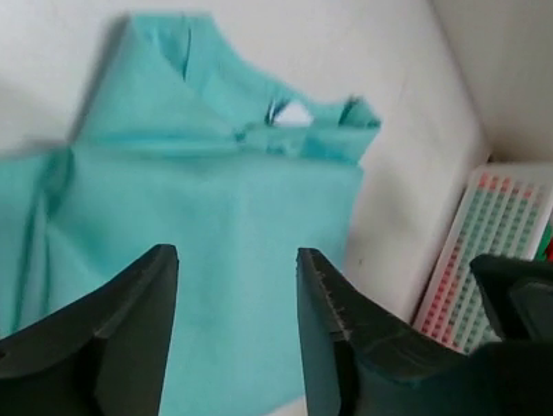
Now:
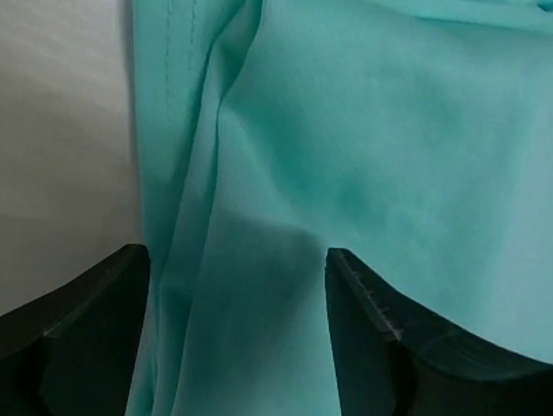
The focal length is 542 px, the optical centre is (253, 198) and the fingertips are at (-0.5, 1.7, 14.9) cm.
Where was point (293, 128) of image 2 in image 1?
[97, 234]
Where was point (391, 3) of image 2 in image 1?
[149, 148]
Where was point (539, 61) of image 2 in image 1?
[240, 167]
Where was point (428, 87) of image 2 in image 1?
[176, 196]
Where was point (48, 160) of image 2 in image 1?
out of view
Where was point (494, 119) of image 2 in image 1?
[217, 208]
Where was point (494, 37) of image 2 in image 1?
[211, 160]
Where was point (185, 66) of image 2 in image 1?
[21, 204]
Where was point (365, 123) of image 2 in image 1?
[141, 224]
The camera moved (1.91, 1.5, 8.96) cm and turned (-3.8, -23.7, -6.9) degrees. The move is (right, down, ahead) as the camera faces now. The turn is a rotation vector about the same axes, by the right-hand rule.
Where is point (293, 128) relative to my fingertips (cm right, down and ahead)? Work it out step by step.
Match in image 1: (97, 234)
Lens distortion: small
With the camera's turn undone = (97, 234) rotated by (3.8, 23.7, 6.9) degrees = (324, 192)
Shift in y = 192 - 128 = 64 px
Pixels from centre = 192 - 198 = -6 px
Depth = (focal length * move down - pixels from centre * move ahead) / shift = (542 * 1.5 - (-6) * 8.96) / 64 = (813 - (-53.76)) / 64 = 866.76 / 64 = 13.5 cm
Right of the camera = (x - centre x) * depth / focal length = (293 - 253) * 13.5 / 542 = 1.0 cm
Down from the camera = (y - centre y) * depth / focal length = (128 - 198) * 13.5 / 542 = -1.7 cm
Offset = (right, down, depth) - fingertips = (1.0, -1.7, 13.5) - (-0.5, 1.7, 14.9) = (1.5, -3.4, -1.4) cm
If I closed now, would that point be between the fingertips? no
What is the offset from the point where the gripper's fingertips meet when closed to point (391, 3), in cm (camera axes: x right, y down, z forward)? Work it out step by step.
Match in image 1: (149, 148)
Lens distortion: small
With the camera's turn undone = (149, 148) rotated by (3.8, 23.7, 6.9) degrees = (385, 112)
Shift in y = 112 - 3 = 109 px
Pixels from centre = 112 - 198 = -86 px
Depth = (focal length * move down - pixels from centre * move ahead) / shift = (542 * 1.5 - (-86) * 8.96) / 109 = (813 - (-770.56)) / 109 = 1583.56 / 109 = 14.5 cm
Right of the camera = (x - centre x) * depth / focal length = (391 - 253) * 14.5 / 542 = 3.7 cm
Down from the camera = (y - centre y) * depth / focal length = (3 - 198) * 14.5 / 542 = -5.2 cm
Offset = (right, down, depth) - fingertips = (3.7, -5.2, 14.5) - (-0.5, 1.7, 14.9) = (4.2, -6.9, -0.4) cm
If I closed now, would that point be between the fingertips? no
